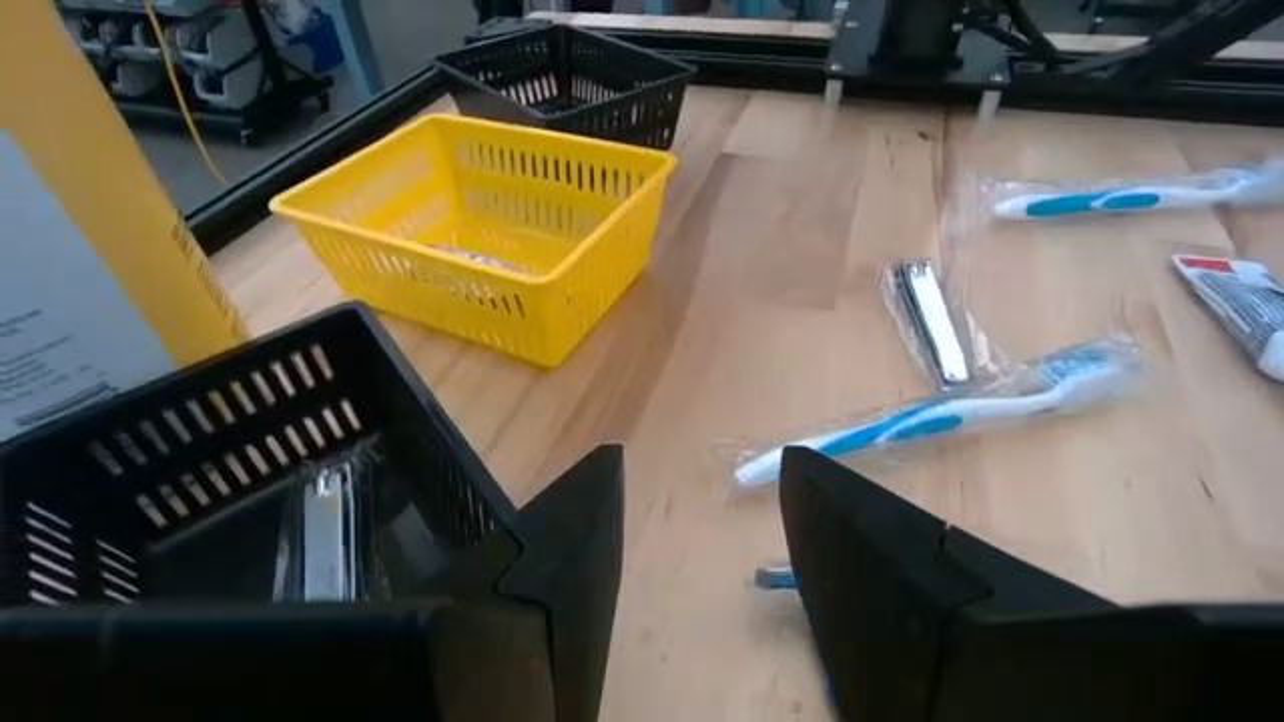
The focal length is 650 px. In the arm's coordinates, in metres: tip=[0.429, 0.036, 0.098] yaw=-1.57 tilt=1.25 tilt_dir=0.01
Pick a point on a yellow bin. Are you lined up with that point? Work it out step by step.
Yellow bin: pixel (478, 223)
Going straight down, the gripper lands: below the image
Gap right in the image ≈ -0.110 m
Gap up in the image ≈ 0.264 m
Image right, in the arm's axes = (cos(yaw), sin(yaw)) = (cos(-1.57), sin(-1.57)) = (0.001, -1.000)
Image up, in the arm's axes = (-sin(yaw), cos(yaw)) = (1.000, 0.001)
Move = gap right * image right + gap up * image up = -0.110 * (0.001, -1.000) + 0.264 * (1.000, 0.001) = (0.264, 0.110) m
Goal = tip + move = (0.429, 0.036) + (0.264, 0.110) = (0.693, 0.146) m
Length of the move = sqrt(0.264^2 + 0.110^2) = 0.286 m
Lined up (within 0.02 m)? 0.286 >= 0.02, so no
